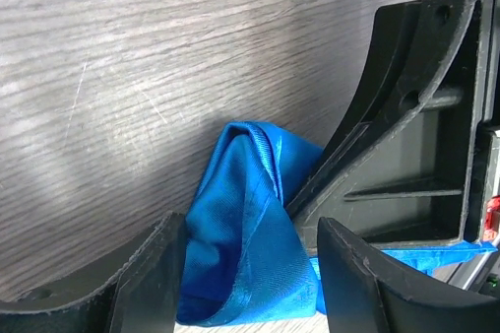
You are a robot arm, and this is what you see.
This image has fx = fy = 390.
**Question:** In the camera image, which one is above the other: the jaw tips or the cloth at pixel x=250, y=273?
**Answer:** the jaw tips

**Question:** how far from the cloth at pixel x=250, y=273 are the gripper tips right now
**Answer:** 1.8 centimeters

